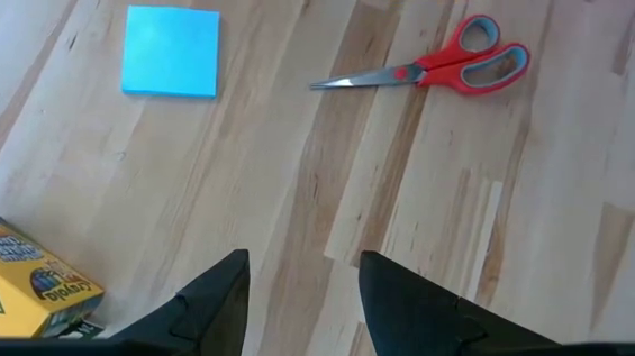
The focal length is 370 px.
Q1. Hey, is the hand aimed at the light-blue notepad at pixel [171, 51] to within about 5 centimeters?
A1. No

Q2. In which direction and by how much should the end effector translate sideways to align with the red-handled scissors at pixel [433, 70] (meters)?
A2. Right: 0.129 meters

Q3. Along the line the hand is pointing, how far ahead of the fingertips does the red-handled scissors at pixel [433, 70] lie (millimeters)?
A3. 252 millimeters

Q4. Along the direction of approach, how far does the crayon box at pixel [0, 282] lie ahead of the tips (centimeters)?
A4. 7.9 centimeters

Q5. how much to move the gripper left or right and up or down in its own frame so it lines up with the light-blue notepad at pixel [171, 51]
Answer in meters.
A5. Left: 0.101 meters / up: 0.074 meters

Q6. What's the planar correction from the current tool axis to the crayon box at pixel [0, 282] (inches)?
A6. Left: 6.6 inches / down: 2.2 inches

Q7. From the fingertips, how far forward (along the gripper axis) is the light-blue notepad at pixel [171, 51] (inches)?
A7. 9.3 inches

